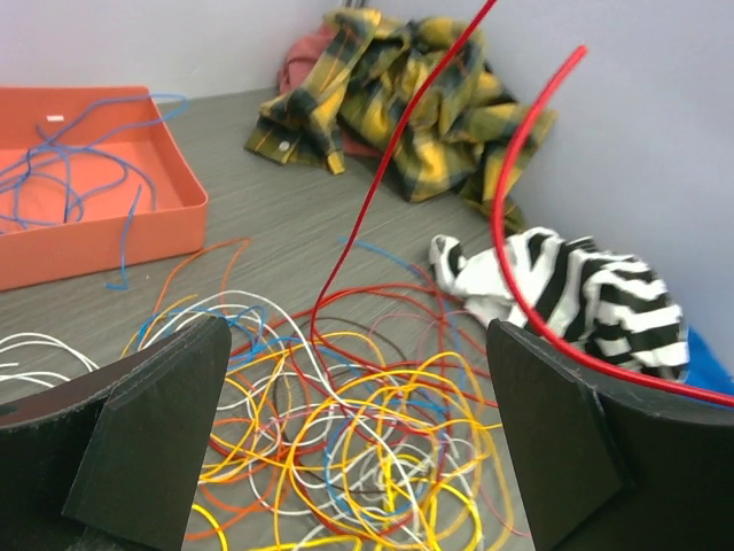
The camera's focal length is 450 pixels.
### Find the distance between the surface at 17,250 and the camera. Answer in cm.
33.0cm

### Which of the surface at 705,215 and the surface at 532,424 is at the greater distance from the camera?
The surface at 705,215

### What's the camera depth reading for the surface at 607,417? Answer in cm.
7.9cm

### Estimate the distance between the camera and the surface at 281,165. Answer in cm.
57.3cm

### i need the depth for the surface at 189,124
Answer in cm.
57.8cm

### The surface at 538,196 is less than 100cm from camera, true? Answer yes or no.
Yes

